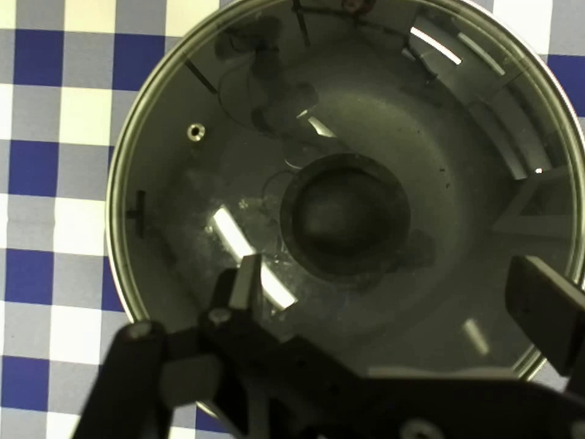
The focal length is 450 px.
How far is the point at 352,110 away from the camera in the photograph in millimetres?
297

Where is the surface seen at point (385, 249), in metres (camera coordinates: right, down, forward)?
(0.064, 0.020, 0.306)

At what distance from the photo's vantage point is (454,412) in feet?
0.28

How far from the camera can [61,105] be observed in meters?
0.35

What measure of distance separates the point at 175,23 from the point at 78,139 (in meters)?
0.12

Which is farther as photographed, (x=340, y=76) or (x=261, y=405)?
(x=340, y=76)

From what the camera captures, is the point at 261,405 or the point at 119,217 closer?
the point at 261,405

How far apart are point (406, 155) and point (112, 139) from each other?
22.2 centimetres

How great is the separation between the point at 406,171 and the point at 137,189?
17.2 cm

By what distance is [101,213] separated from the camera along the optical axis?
351 millimetres

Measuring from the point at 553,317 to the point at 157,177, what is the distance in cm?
20.1

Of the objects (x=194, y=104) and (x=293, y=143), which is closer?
(x=194, y=104)

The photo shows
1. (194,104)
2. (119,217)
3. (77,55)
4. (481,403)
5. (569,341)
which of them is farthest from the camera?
(77,55)

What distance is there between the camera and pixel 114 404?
86 mm

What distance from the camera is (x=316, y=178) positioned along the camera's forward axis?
1.005 ft

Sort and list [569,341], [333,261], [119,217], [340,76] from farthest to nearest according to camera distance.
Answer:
[333,261] → [340,76] → [119,217] → [569,341]

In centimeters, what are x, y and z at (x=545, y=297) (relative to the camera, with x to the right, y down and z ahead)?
(7.7, 2.4, 13.6)

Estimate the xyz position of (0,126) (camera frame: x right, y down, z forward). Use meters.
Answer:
(-0.230, -0.073, 0.356)

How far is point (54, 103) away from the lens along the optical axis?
0.35 meters

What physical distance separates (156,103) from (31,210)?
0.645 ft

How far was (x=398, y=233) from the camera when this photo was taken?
305 millimetres

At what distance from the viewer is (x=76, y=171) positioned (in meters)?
0.35

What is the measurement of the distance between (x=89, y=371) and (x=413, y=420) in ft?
1.14
